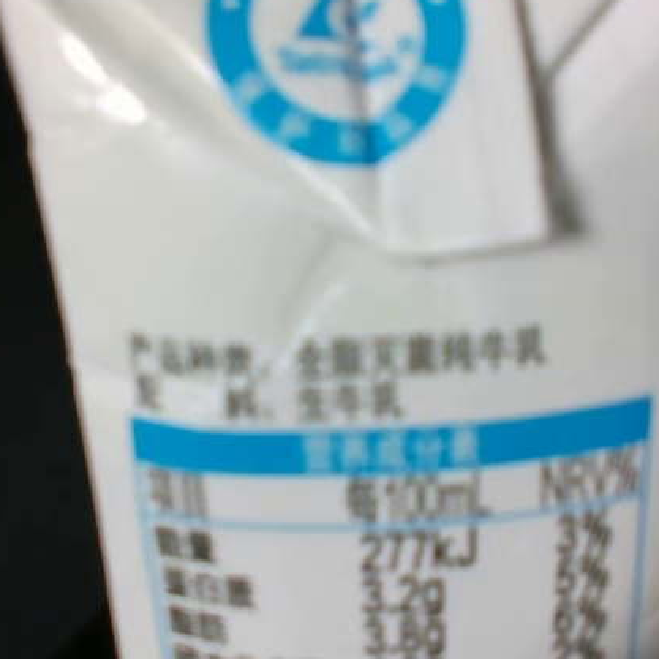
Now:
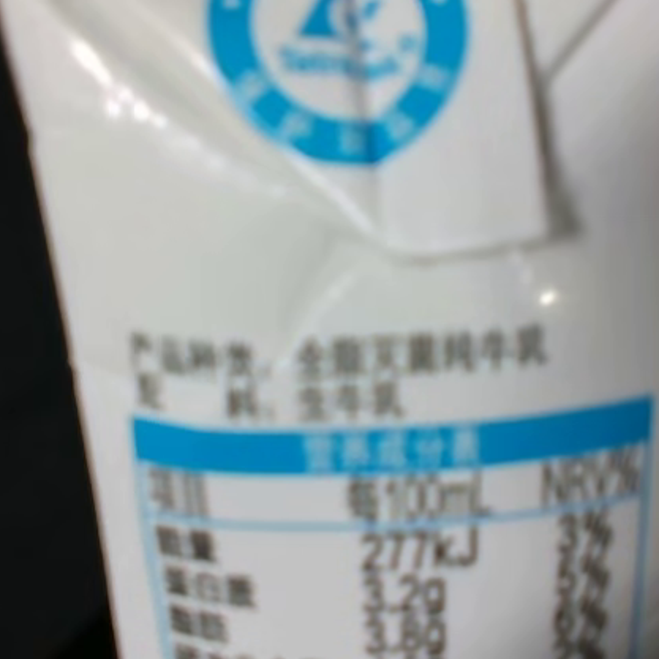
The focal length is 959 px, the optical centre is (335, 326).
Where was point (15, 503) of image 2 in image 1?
out of view
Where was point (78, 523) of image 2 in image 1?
out of view
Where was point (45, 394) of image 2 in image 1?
out of view
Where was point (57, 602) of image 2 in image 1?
out of view
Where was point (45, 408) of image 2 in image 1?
out of view
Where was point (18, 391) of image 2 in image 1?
out of view
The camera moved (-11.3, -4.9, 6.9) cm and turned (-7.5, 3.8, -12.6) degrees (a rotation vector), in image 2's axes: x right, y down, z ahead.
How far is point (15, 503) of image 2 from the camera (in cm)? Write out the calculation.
Same point in image 1: out of view, so can't triangulate
Depth by eye ≈ 30.0 cm
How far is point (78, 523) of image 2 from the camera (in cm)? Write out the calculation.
Same point in image 1: out of view, so can't triangulate
Depth by eye ≈ 30.0 cm
